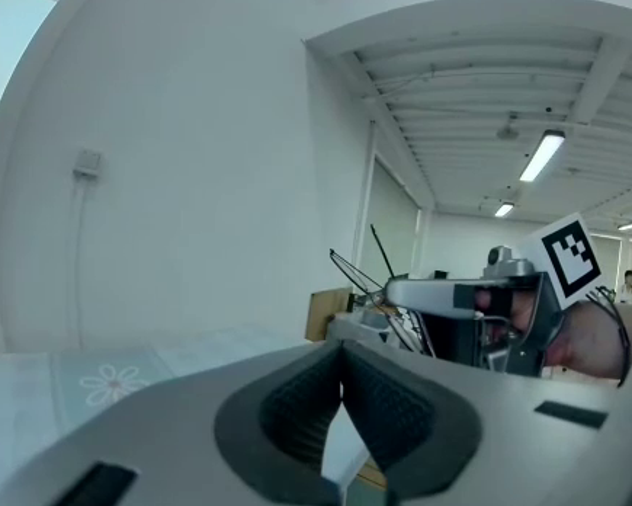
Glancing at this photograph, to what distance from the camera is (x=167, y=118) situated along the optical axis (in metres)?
0.663

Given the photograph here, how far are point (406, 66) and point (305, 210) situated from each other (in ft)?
4.869

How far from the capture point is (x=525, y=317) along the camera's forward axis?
0.427 ft

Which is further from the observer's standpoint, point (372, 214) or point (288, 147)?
point (372, 214)

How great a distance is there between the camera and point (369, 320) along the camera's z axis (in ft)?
6.309

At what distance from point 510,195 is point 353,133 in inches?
135.15

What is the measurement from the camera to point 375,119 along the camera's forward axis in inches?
74.79

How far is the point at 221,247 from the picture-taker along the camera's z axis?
96.9 centimetres

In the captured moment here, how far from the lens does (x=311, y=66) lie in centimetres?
115.7

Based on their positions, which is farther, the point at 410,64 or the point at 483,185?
the point at 483,185

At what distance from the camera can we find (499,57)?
0.912 metres

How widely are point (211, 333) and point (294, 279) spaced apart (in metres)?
0.742

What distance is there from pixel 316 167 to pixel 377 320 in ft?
4.531

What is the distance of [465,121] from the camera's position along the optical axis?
68.70 inches

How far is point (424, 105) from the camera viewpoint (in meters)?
1.734

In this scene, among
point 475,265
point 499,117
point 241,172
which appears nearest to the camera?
point 241,172

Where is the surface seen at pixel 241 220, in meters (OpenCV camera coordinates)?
(-0.356, -0.153, 1.029)

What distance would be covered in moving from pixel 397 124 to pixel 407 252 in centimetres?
258.4

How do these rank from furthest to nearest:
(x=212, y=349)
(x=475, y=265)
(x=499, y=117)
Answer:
1. (x=475, y=265)
2. (x=499, y=117)
3. (x=212, y=349)

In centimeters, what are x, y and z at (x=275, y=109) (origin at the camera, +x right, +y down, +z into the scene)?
(-23.4, -75.9, 103.5)

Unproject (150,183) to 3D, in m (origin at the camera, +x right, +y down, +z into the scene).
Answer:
(-0.601, -0.235, 0.681)

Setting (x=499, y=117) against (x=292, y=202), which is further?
(x=499, y=117)

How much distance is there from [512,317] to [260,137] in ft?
3.826
